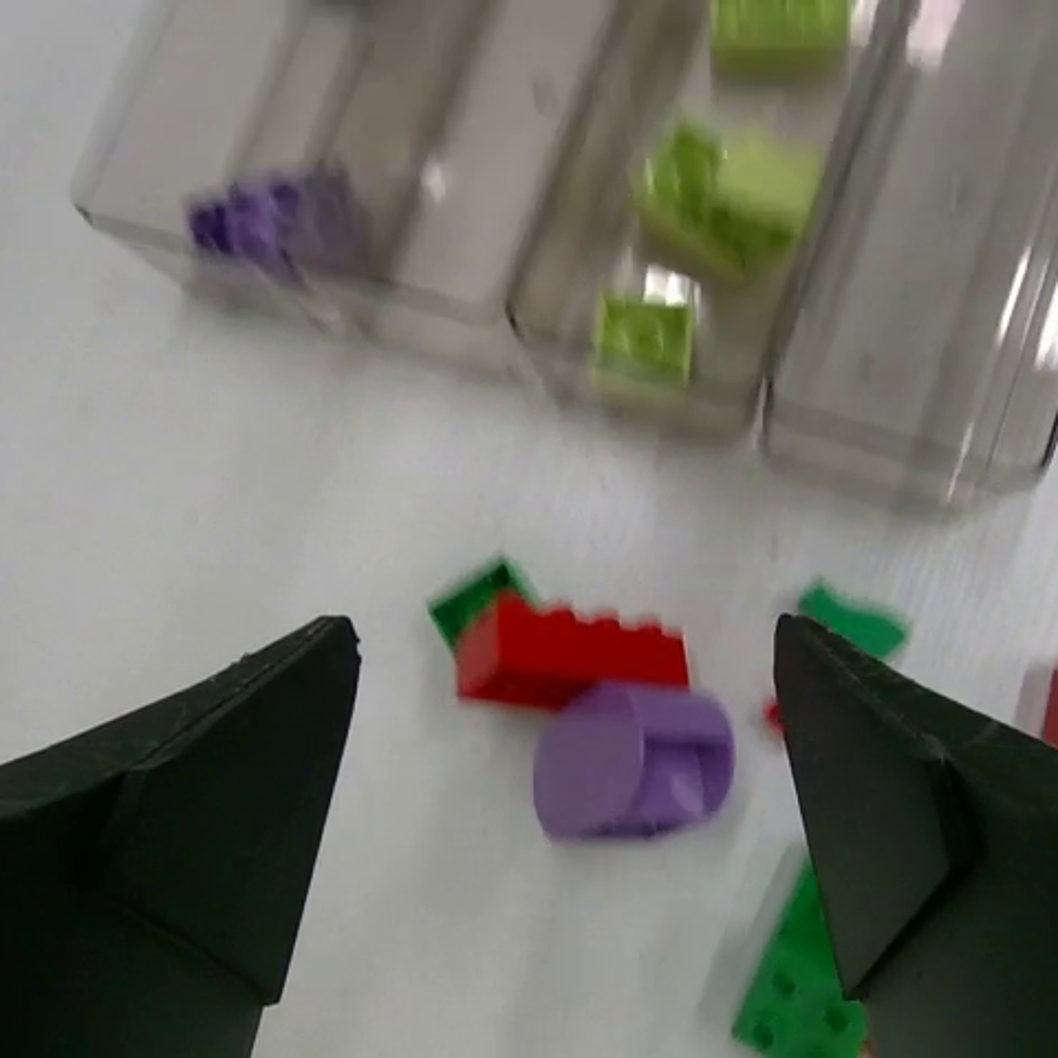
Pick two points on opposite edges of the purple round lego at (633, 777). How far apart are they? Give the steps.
Actual size ≈ 4.1 cm
Edge pixels: (633, 686), (633, 834)
Apparent size = 834 - 686 = 148 px
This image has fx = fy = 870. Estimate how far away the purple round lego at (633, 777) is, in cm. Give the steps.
Distance from the camera = focal length × actual size / apparent size = 870 × 4.1 / 148 = 24.1 cm
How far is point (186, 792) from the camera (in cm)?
8.9
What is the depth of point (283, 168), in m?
0.34
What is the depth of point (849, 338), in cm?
30.0
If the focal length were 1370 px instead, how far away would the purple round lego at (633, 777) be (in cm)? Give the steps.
Distance from the camera = focal length × actual size / apparent size = 1370 × 4.1 / 148 = 38.0 cm
